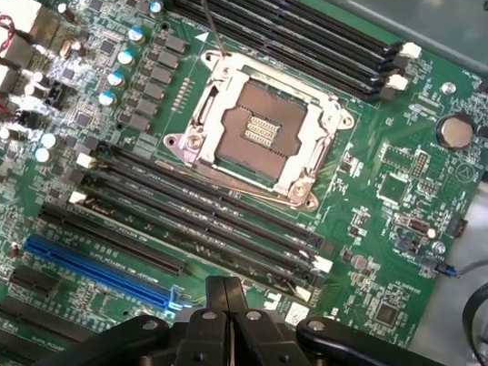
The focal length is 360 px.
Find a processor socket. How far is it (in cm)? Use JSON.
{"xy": [261, 120], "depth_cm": 22.0}
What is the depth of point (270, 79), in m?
0.221
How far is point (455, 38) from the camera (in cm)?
20.5
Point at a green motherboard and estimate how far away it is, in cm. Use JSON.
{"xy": [393, 190], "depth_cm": 22.5}
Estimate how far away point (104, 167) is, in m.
0.209
